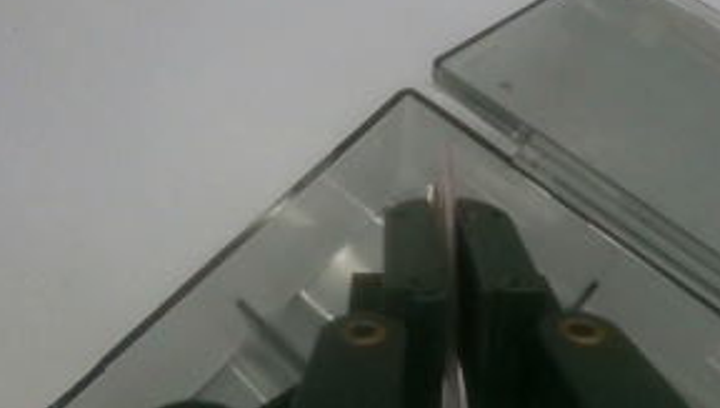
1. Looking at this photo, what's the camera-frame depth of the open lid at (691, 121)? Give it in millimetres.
172 millimetres
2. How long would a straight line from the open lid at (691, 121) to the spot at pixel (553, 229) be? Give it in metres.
0.086 metres
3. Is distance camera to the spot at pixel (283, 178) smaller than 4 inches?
no
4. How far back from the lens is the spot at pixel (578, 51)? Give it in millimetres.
187 millimetres
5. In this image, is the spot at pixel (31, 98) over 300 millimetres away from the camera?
no
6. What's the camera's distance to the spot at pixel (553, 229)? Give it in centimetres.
12.4 centimetres
